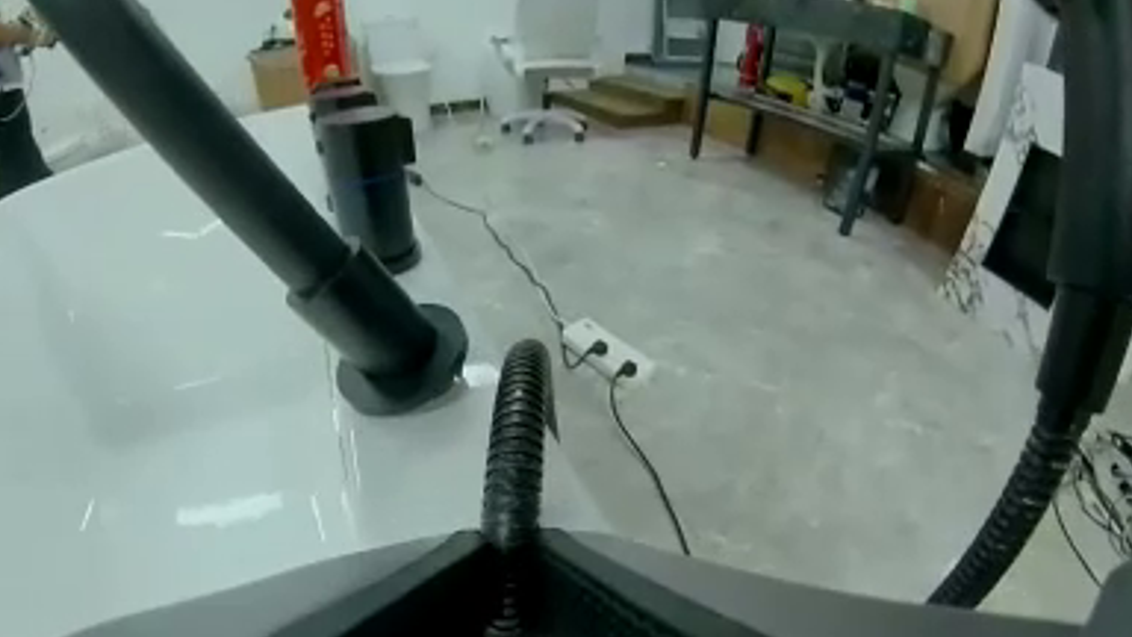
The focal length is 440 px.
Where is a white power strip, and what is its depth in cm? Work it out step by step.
Pixel: (579, 334)
Edge pixels: (565, 329), (645, 380)
Size in the image = sqrt((645 - 565)^2 + (380 - 329)^2) = 95 px
Actual size ≈ 22.3 cm
Distance from the camera = focal length * actual size / size in the image = 440 * 22.3 / 95 = 103.3 cm
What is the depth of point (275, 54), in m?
1.997
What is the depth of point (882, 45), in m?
1.122
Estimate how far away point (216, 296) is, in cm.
74.8
